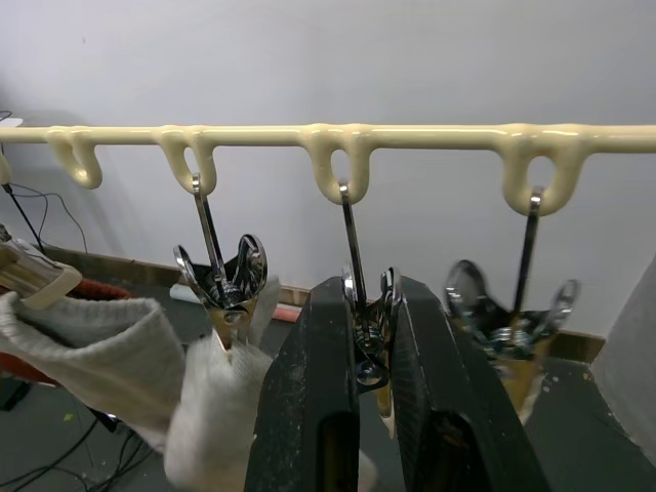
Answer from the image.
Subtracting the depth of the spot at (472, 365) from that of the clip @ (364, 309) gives 30mm.
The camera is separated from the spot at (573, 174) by 100mm.
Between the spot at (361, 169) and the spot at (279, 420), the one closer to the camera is the spot at (279, 420).
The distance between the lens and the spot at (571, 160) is 95mm.
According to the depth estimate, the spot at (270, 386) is 68mm from the camera.
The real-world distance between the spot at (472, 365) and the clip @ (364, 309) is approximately 34mm.
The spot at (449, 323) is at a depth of 78mm.
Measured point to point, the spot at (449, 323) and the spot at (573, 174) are 56mm apart.
